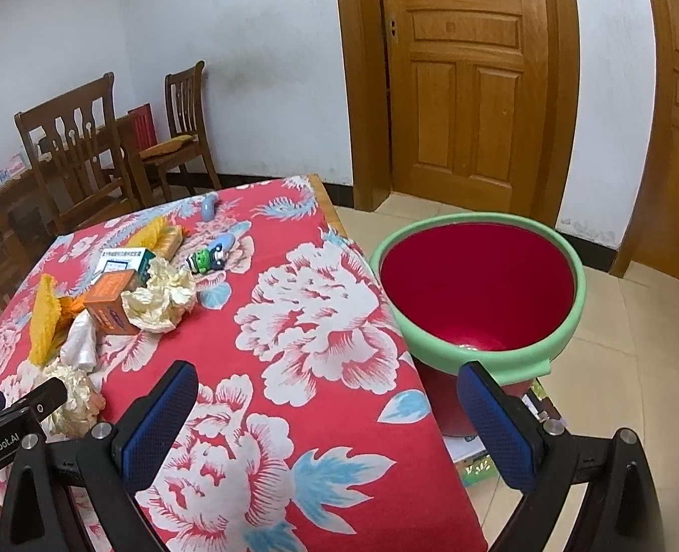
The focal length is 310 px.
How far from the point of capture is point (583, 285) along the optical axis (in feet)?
0.79

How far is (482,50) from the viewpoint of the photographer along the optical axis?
98.7 cm

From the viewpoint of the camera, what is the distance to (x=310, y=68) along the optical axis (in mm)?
1216

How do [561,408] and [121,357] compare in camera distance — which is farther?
[561,408]

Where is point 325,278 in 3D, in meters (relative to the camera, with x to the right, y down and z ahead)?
(-0.013, 0.002, 0.280)

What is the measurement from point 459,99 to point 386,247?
126.6cm

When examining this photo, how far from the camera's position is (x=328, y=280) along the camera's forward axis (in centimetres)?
27.7

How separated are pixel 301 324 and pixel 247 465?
0.382 feet

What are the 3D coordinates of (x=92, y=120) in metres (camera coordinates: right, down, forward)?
(-0.892, -0.569, 0.737)

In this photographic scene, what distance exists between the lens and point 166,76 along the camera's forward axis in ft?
4.97

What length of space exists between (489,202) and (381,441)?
1.53 metres

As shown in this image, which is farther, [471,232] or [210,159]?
[210,159]

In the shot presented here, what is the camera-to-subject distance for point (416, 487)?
5.30 inches

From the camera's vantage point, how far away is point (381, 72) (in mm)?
1246

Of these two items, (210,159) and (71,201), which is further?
(210,159)

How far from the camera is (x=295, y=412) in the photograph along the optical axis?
0.18m

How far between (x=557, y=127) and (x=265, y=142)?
1.48 meters

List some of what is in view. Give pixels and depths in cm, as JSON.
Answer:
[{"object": "small green toy", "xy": [207, 257], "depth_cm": 29.8}, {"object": "table", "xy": [332, 343], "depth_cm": 22.0}]
